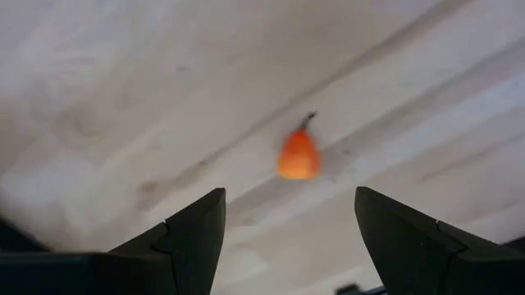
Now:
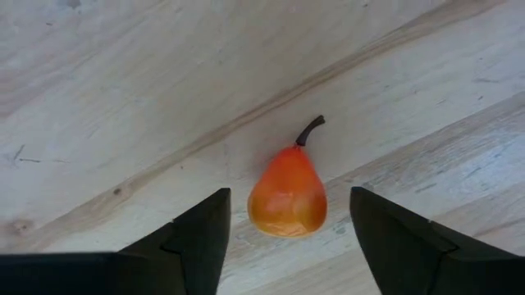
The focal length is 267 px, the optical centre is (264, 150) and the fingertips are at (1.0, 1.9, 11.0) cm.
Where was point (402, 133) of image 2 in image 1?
[363, 116]
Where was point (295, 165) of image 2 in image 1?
[301, 139]
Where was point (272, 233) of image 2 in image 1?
[290, 177]
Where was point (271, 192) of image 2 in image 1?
[288, 156]
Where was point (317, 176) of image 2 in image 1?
[314, 146]
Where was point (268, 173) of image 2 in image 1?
[286, 145]
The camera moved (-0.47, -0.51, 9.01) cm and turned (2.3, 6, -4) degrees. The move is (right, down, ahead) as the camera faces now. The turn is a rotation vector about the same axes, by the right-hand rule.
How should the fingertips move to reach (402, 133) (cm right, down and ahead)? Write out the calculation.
Match in image 1: (363, 116)
Lens distortion: small
Without the rotation = (363, 116) rotated by (-2.3, -6, 4) degrees = (334, 134)
Parallax in x = 334 − 402 = -68 px
Pixels from centre = 334 − 264 = 70 px
Depth = (focal length × move right − pixels from centre × move ahead) / parallax = (267 × (-0.47) − 70 × 9.01) / (-68) = (-125.49 − 630.7) / (-68) = -756.19 / (-68) = 11.1 cm
Right of the camera = (x − centre x) × depth / focal length = (402 − 264) × 11.1 / 267 = 5.7 cm
Down from the camera = (y − centre y) × depth / focal length = (133 − 150) × 11.1 / 267 = -0.7 cm
From the fingertips = (right, down, depth) − fingertips = (5.7, -0.7, 11.1) − (1.0, 1.9, 11.0) = (4.7, -2.6, 0.1) cm
Between the fingers? no
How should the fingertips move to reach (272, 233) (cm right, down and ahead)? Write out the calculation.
Match in image 1: (290, 177)
Lens distortion: small
Without the rotation = (290, 177) rotated by (-2.3, -6, 4) degrees = (260, 189)
Parallax in y = 189 − 233 = -44 px
Pixels from centre = 189 − 150 = 39 px
Depth = (focal length × move down − pixels from centre × move ahead) / parallax = (267 × (-0.51) − 39 × 9.01) / (-44) = (-136.17 − 351.39) / (-44) = -487.56 / (-44) = 11.1 cm
Right of the camera = (x − centre x) × depth / focal length = (272 − 264) × 11.1 / 267 = 0.3 cm
Down from the camera = (y − centre y) × depth / focal length = (233 − 150) × 11.1 / 267 = 3.5 cm
From the fingertips = (right, down, depth) − fingertips = (0.3, 3.5, 11.1) − (1.0, 1.9, 11.0) = (-0.7, 1.6, 0.1) cm
Between the fingers? maybe
